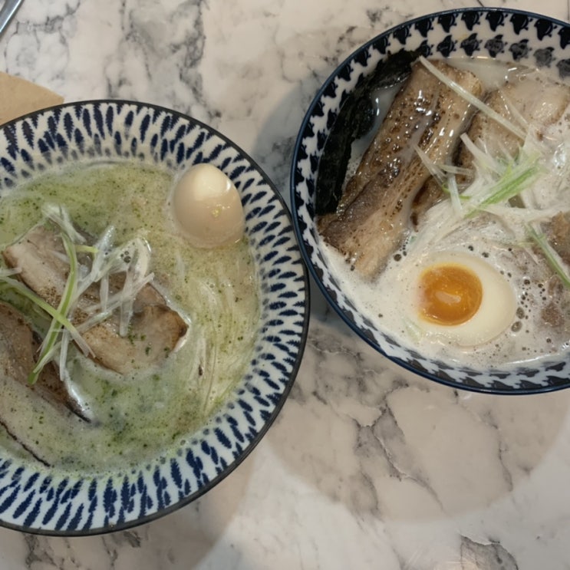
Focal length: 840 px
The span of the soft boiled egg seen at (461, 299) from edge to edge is 0.048 metres.
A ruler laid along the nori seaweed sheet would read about 0.096 metres.
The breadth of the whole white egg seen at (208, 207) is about 0.043 metres.
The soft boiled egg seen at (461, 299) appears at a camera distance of 0.445 metres.
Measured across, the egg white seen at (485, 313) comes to 0.048 metres.
